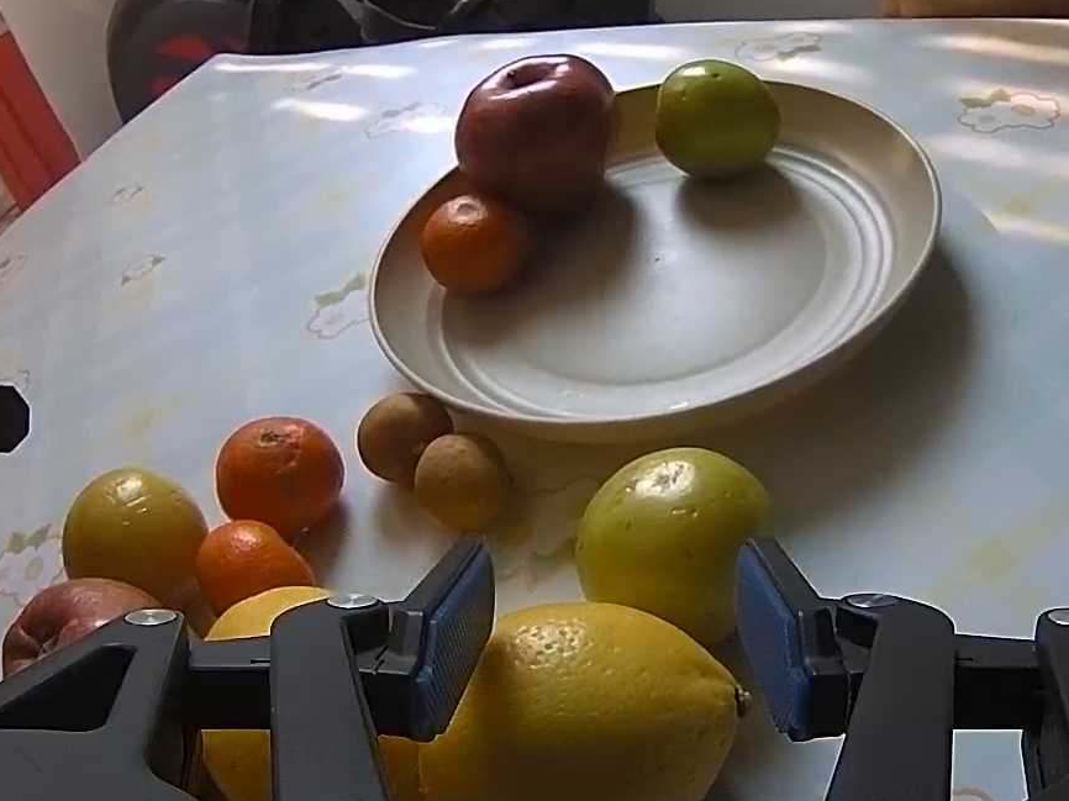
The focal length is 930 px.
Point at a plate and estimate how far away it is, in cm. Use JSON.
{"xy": [686, 301], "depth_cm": 30.8}
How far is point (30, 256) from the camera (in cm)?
49.2
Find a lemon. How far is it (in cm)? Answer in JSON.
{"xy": [590, 709], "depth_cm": 15.5}
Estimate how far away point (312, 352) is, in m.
0.343
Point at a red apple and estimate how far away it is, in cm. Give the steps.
Location: (535, 128)
Endpoints: (458, 116), (609, 147)
Size in the image = sqrt((609 - 458)**2 + (147 - 116)**2) = 154 px
True size ~ 5.7 cm
Distance = focal length * true size / size in the image = 930 * 5.7 / 154 = 34.4 cm
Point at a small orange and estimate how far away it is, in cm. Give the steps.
Location: (473, 241)
Endpoints: (423, 232), (524, 258)
Size in the image = sqrt((524 - 423)**2 + (258 - 232)**2) = 104 px
True size ~ 3.8 cm
Distance = focal length * true size / size in the image = 930 * 3.8 / 104 = 34.0 cm
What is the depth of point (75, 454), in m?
0.330
